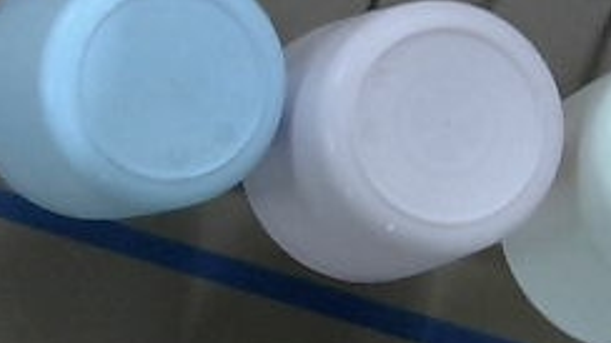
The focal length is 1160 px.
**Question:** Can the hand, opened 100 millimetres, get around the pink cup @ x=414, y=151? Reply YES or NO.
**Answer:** YES

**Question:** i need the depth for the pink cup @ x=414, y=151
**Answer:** 0.252 metres

